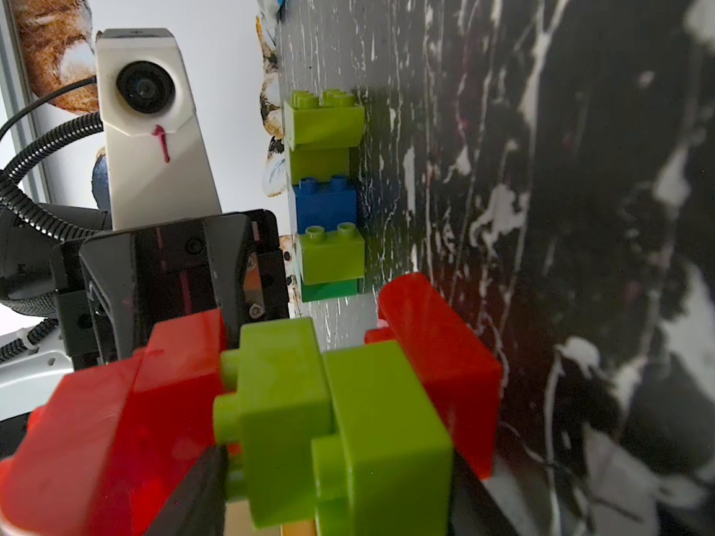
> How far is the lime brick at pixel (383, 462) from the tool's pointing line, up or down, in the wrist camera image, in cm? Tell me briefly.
The lime brick at pixel (383, 462) is 2.8 centimeters up.
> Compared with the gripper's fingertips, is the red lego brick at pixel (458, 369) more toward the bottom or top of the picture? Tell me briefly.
The red lego brick at pixel (458, 369) is closer to the top edge than the gripper's fingertips.
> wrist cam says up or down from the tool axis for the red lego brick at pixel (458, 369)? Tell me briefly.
Up, toward the red lego brick at pixel (458, 369).
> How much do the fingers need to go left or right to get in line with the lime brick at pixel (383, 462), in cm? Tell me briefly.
Around 0.7 centimeters to the right.
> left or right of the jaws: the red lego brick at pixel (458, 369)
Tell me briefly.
Easy: right.
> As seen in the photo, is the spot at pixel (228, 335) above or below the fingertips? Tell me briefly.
In the photo, the spot at pixel (228, 335) is above the fingertips.
